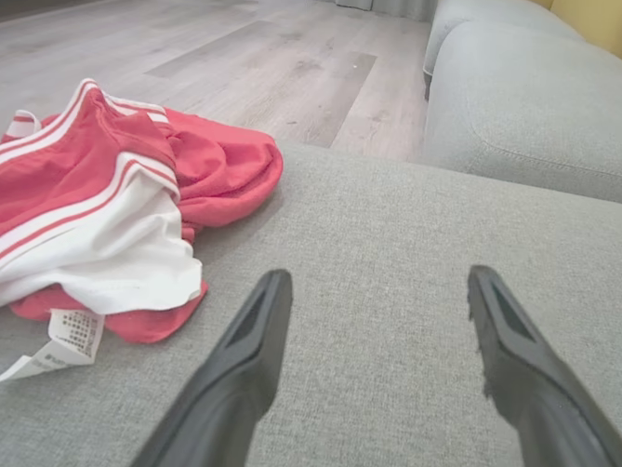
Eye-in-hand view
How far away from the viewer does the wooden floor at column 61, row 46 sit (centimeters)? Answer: 189.2
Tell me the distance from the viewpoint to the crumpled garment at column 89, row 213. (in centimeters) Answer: 24.3
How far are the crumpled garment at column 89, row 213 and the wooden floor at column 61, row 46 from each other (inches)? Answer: 78.2
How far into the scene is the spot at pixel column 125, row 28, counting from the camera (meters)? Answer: 2.198
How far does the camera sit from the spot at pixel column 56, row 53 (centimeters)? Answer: 181.0
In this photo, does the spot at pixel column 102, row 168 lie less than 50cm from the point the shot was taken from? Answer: yep
